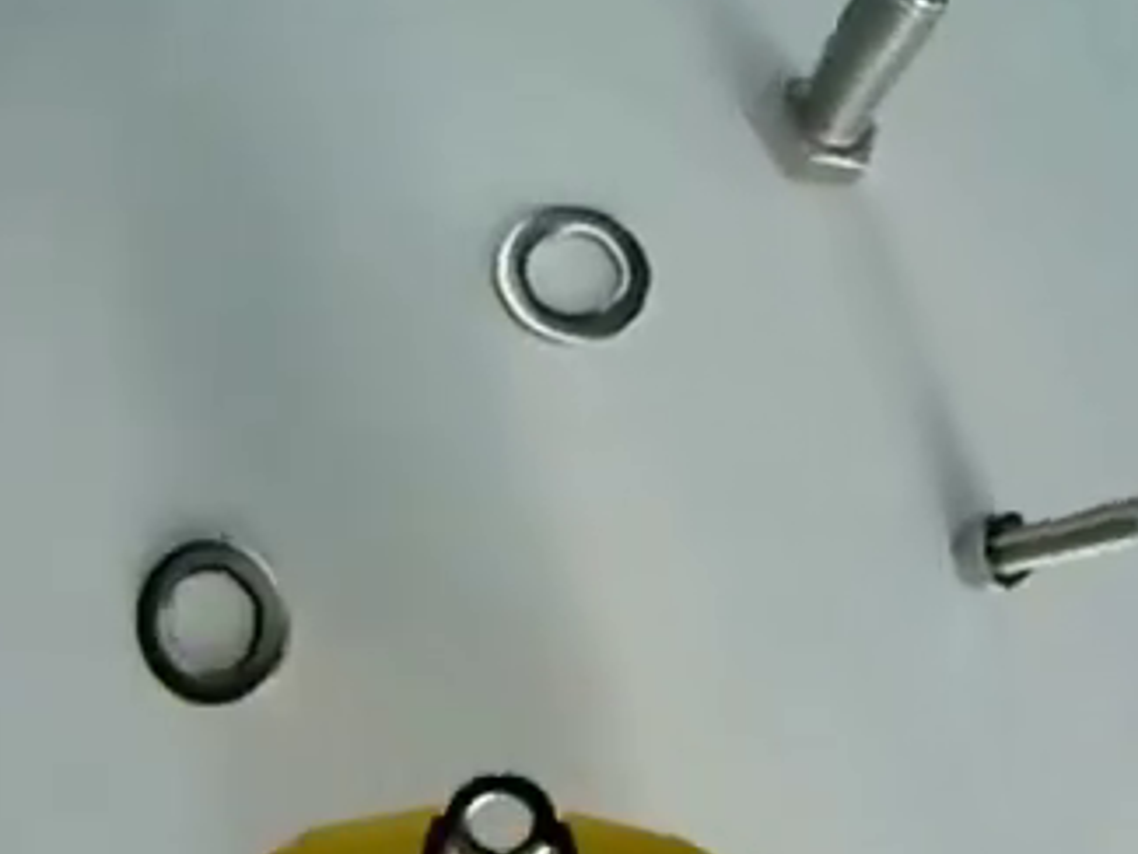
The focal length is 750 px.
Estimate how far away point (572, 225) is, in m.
0.16
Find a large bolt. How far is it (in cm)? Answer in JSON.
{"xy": [901, 1], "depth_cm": 10.7}
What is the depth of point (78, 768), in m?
0.14
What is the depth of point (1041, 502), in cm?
14.9
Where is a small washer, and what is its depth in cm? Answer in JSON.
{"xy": [551, 222], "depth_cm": 16.3}
